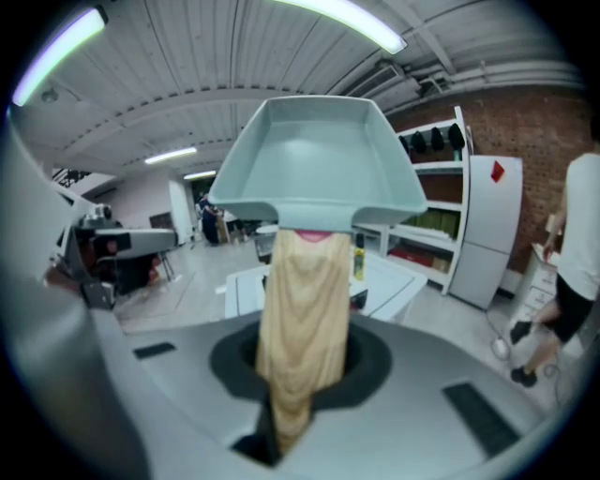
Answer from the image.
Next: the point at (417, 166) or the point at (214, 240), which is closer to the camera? point at (417, 166)
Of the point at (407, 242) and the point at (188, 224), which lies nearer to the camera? point at (407, 242)
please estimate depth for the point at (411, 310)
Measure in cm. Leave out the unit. 117
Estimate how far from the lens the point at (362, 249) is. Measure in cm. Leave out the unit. 55
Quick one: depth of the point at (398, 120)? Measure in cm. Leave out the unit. 165
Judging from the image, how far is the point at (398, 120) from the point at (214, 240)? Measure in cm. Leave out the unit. 528
